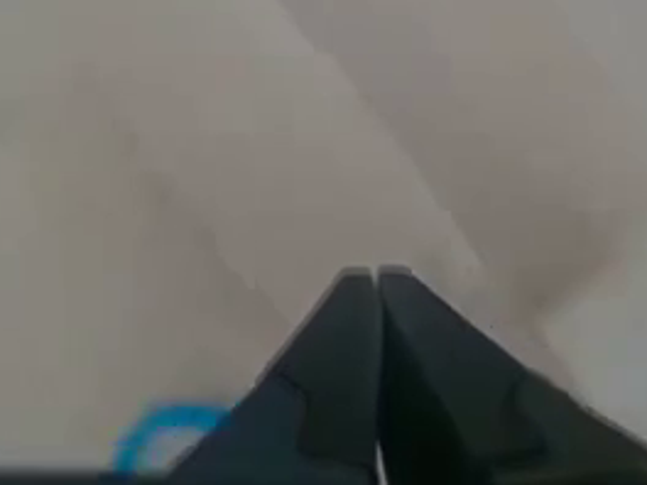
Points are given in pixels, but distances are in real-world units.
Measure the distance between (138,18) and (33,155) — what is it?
1.62 inches

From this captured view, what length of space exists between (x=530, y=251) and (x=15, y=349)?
0.124m

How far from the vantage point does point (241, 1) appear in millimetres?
178

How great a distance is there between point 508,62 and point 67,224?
10.9 cm

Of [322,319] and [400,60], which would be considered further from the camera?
[400,60]

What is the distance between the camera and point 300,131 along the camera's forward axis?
0.597ft

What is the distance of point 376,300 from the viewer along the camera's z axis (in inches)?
3.66

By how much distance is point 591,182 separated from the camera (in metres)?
0.181

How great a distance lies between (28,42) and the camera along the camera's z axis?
0.181 meters

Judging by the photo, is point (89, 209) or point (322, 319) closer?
point (322, 319)

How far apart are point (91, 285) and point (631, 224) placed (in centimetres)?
12.5

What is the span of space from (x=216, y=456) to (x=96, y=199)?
5.37 inches

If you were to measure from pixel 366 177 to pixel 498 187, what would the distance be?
3.0cm

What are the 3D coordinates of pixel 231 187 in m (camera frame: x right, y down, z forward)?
(-0.021, -0.013, 0.184)

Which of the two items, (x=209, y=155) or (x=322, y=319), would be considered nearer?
(x=322, y=319)

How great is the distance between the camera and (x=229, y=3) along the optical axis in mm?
178

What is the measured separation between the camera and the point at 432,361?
0.077 meters

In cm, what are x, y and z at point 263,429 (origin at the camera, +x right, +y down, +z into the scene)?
(-0.5, 1.5, 6.4)

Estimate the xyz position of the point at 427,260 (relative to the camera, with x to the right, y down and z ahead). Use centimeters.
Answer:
(2.4, 0.4, 18.5)

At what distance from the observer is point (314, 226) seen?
185 millimetres

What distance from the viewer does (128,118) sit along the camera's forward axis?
183 millimetres
